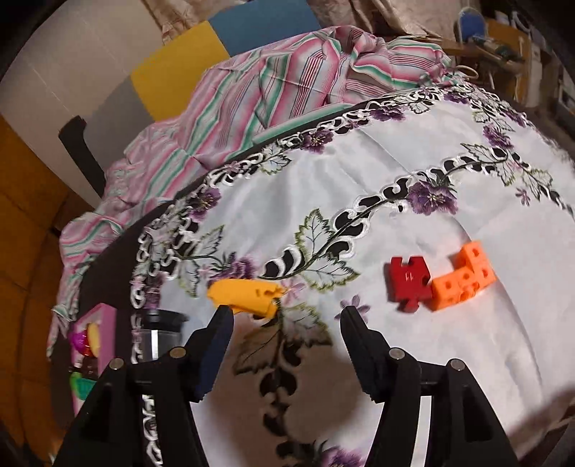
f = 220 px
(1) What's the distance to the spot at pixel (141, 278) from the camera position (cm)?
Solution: 28.7 centimeters
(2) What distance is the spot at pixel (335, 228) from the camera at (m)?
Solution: 0.215 meters
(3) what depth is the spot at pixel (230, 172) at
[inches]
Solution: 12.7 inches
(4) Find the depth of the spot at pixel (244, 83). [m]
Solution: 0.418 meters
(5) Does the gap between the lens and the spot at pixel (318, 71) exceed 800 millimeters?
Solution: No
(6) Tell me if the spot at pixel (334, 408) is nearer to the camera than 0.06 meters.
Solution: No
